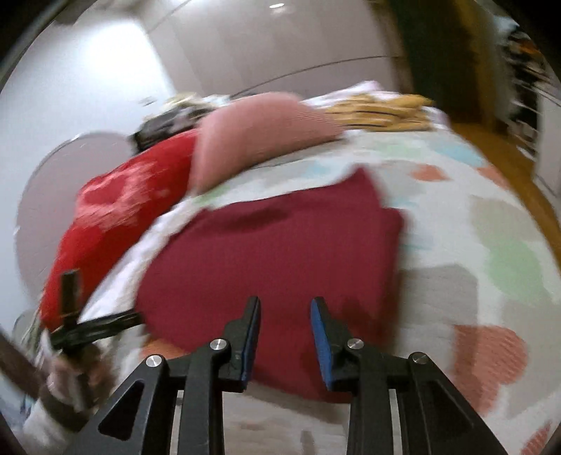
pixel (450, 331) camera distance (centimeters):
14
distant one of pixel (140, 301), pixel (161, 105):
pixel (161, 105)
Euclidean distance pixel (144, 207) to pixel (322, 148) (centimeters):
51
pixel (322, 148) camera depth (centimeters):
48
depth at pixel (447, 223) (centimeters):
21
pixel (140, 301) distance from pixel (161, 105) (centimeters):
225
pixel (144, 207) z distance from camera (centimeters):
53
